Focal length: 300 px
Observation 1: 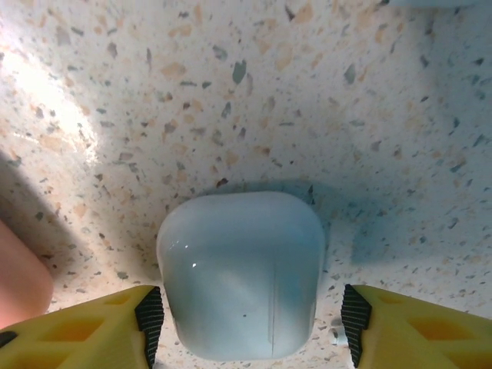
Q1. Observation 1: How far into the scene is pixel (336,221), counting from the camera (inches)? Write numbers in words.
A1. Four inches.

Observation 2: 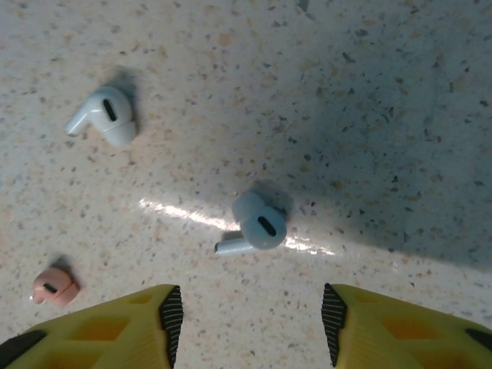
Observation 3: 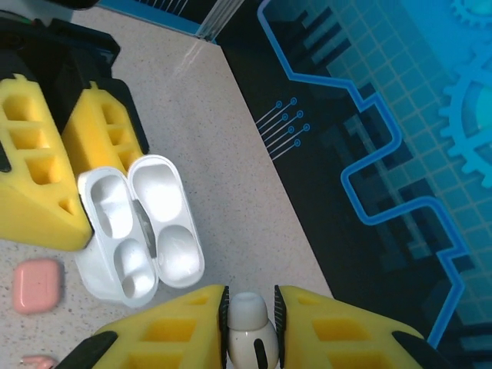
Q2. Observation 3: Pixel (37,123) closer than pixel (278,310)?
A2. No.

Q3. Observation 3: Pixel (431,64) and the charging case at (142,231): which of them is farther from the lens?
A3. Pixel (431,64).

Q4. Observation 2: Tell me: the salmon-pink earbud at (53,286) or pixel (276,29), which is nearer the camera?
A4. Pixel (276,29).

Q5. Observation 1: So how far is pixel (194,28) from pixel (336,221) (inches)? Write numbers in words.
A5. Three inches.

